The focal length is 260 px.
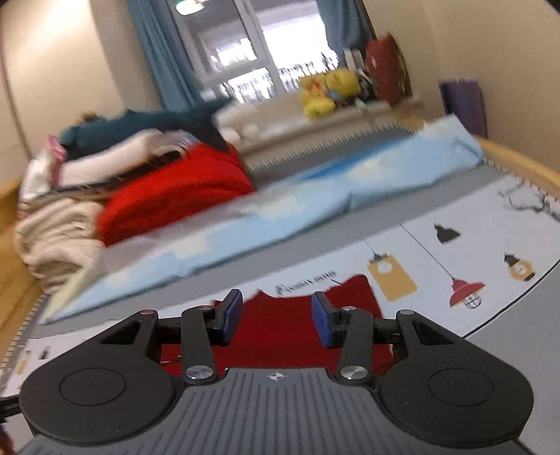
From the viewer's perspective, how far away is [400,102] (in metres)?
1.111

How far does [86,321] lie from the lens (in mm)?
647

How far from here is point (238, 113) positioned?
119.1 cm

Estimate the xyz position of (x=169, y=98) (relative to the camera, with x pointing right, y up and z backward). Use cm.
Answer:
(-73.2, 93.0, -150.1)

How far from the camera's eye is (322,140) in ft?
3.944

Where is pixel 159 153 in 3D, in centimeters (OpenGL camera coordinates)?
(-40.4, 28.1, -80.5)

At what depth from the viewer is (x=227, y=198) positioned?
2.582 ft

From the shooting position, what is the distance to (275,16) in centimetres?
150.7

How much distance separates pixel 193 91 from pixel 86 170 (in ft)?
3.642

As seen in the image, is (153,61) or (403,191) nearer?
(403,191)

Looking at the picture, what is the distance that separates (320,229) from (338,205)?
0.081 meters

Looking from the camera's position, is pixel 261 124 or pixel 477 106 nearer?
pixel 477 106

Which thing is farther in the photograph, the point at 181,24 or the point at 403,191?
the point at 181,24

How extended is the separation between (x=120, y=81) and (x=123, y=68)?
0.134 meters

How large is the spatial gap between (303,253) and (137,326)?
522 millimetres

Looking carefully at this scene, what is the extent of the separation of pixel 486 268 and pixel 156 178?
905 mm

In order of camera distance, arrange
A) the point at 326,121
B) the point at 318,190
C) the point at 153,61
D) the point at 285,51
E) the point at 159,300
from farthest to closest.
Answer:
the point at 285,51
the point at 153,61
the point at 326,121
the point at 318,190
the point at 159,300

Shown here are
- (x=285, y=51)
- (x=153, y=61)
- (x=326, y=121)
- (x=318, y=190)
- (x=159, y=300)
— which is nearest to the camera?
(x=159, y=300)

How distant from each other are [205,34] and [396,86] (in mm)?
1506

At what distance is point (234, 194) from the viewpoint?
0.793 m

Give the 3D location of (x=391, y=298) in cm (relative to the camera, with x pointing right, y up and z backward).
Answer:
(19.0, -10.4, -40.1)

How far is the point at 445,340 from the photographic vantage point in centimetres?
6.6

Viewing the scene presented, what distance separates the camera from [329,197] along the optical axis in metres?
0.691
